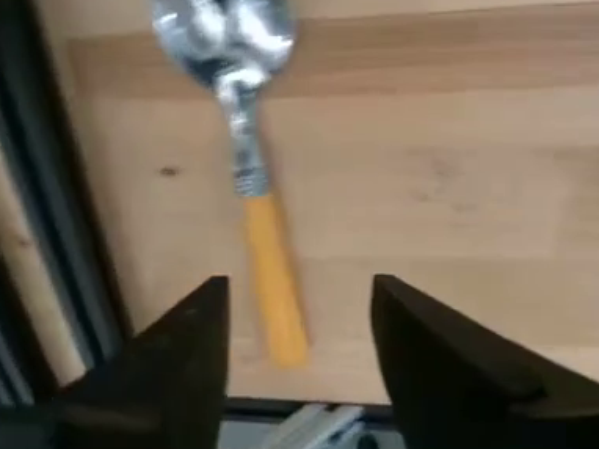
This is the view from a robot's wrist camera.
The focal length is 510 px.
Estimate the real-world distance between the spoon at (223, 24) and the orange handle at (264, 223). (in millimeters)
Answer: 85 mm
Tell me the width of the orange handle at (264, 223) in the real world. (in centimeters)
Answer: 2 cm
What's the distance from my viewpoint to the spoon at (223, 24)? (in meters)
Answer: 0.17 m
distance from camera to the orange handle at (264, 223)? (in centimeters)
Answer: 22 cm
